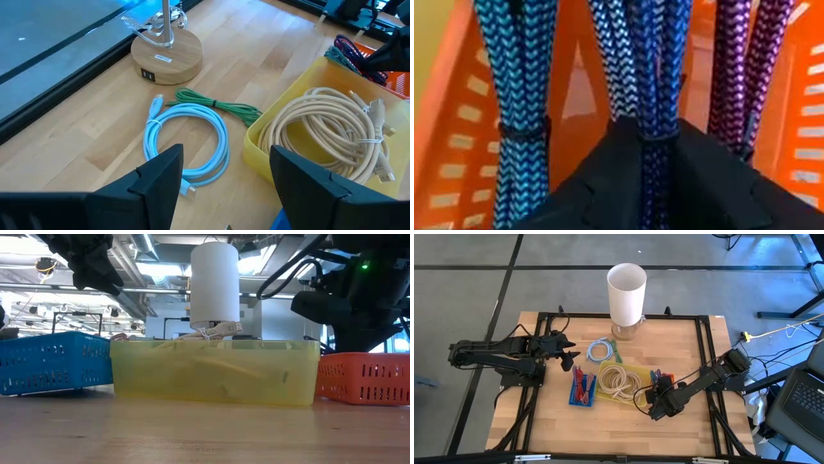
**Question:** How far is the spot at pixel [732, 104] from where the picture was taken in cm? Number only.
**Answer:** 10.1

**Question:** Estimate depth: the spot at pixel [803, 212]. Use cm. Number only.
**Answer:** 6.7

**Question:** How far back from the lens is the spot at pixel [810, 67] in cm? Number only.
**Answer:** 15.1

